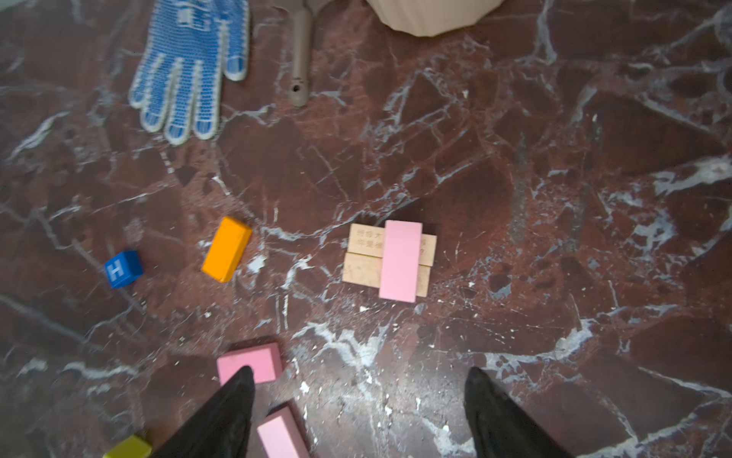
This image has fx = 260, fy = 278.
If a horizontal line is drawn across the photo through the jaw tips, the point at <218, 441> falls below it.
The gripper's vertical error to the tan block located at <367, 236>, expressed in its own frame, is 0.8in down.
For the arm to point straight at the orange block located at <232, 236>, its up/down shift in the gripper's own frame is 1.3in down.
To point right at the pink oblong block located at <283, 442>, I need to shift 2.6in left and 7.3in down.
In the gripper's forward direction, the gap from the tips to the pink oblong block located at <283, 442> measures 2.8in.
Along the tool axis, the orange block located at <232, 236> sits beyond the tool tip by 6.7in.
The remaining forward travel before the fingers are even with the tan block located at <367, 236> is 5.6in.
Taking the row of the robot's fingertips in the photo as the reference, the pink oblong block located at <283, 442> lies below it.
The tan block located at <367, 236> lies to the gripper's right.
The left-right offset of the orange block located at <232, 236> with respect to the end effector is 4.8in left.
